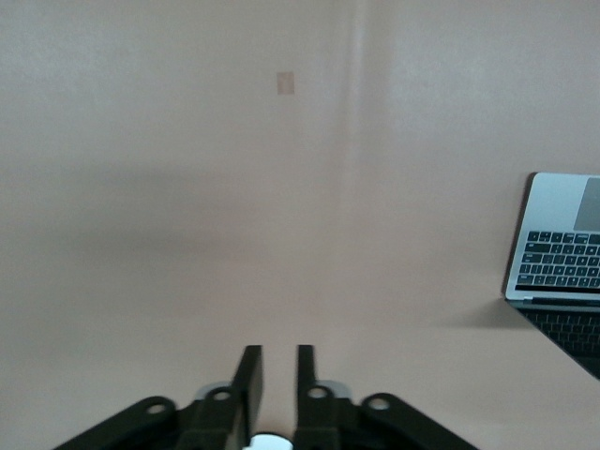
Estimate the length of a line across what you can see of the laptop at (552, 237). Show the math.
Physical size ≈ 24.2 cm
Opposite edges: (552, 173), (552, 338)
Apparent size = 338 − 173 = 165 px
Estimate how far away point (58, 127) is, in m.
0.504
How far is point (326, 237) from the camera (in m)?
0.559
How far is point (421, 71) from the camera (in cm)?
49.1
